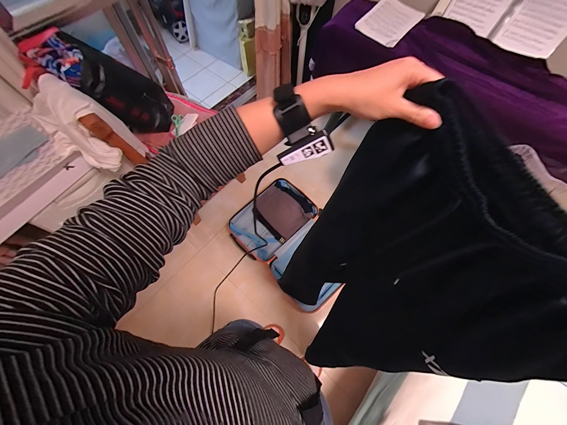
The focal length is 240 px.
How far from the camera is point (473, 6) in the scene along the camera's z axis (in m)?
1.098

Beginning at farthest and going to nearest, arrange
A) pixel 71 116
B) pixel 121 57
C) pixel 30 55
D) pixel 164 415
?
pixel 121 57
pixel 30 55
pixel 71 116
pixel 164 415

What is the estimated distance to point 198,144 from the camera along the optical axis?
10.71 inches

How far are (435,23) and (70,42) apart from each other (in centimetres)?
151.8

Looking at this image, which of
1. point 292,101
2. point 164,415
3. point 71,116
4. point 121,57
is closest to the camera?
point 164,415

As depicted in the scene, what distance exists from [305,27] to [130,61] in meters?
1.034

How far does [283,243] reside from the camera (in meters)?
1.457

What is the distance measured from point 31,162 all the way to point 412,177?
115.7 centimetres

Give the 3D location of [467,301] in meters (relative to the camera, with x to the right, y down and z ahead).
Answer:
(0.243, 0.118, 0.321)

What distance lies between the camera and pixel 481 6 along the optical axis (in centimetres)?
108.1

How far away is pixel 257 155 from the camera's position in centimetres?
30.4

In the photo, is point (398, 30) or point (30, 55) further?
point (398, 30)

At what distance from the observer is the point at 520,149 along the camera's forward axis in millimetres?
1049

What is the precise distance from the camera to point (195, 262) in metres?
1.509

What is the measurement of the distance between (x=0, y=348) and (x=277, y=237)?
139.0cm

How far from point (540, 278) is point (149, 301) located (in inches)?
63.08

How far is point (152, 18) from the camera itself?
107.3cm

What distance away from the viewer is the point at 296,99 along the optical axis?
10.49 inches

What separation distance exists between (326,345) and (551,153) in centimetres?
122.0

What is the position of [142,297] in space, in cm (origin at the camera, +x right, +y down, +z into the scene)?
(-82.2, 49.5, 140.8)

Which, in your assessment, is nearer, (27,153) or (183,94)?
(27,153)

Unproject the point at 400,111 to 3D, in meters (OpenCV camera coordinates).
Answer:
(0.133, -0.115, 0.275)
